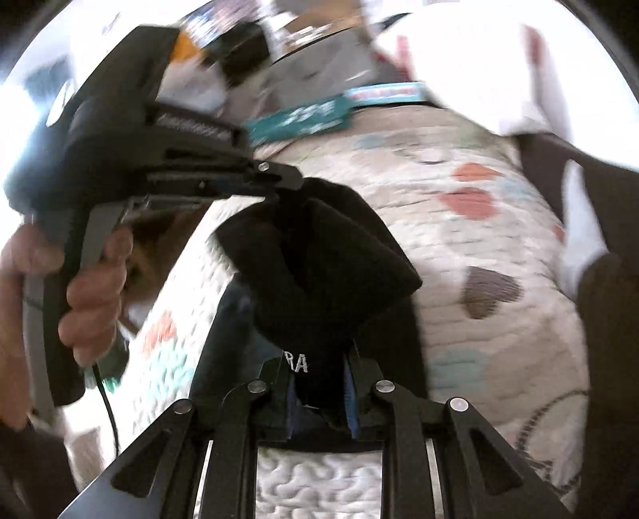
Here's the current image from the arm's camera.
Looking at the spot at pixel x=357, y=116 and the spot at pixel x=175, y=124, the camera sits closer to the spot at pixel x=175, y=124.
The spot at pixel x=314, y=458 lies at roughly 6.2 inches from the camera.
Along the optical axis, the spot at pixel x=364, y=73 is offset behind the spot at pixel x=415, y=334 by 13.7 inches.
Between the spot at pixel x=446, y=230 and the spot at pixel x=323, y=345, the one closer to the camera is the spot at pixel x=323, y=345.
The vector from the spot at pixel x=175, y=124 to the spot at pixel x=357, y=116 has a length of 23.6 inches.
